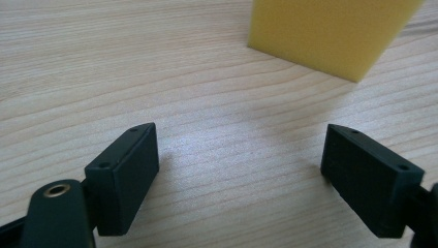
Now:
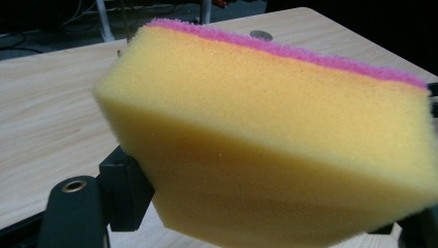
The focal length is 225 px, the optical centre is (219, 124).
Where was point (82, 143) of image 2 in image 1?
out of view
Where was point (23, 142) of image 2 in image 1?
out of view
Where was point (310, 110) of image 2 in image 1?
out of view
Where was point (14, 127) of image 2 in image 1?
out of view
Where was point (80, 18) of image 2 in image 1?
out of view
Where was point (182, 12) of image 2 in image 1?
out of view
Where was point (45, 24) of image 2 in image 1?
out of view
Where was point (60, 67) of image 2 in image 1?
out of view
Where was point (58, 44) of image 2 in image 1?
out of view
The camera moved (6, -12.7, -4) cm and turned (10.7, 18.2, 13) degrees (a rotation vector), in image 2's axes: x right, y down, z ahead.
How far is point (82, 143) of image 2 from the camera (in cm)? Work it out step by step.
Same point in image 1: out of view, so can't triangulate
Estimated depth ≈ 24.9 cm
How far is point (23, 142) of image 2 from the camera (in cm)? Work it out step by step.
Same point in image 1: out of view, so can't triangulate
Estimated depth ≈ 24.0 cm
